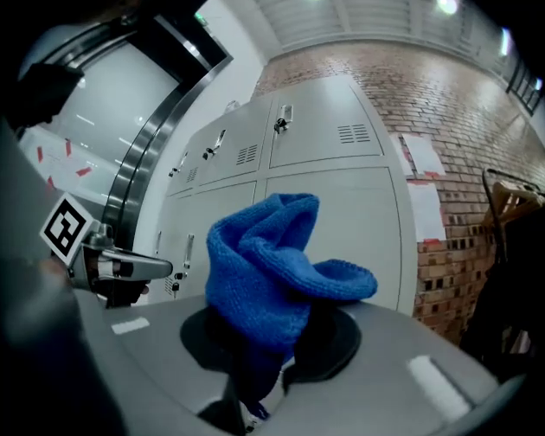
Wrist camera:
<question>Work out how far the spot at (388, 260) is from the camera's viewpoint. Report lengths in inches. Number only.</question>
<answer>6.3</answer>
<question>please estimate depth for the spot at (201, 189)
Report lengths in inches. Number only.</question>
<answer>16.6</answer>
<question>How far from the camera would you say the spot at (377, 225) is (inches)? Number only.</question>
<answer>7.2</answer>
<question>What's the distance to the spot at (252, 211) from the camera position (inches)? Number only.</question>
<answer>3.3</answer>
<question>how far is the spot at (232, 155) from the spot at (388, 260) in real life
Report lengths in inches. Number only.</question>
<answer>19.1</answer>
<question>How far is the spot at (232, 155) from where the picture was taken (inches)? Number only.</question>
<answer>15.8</answer>
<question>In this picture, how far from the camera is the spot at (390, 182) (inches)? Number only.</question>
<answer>7.3</answer>
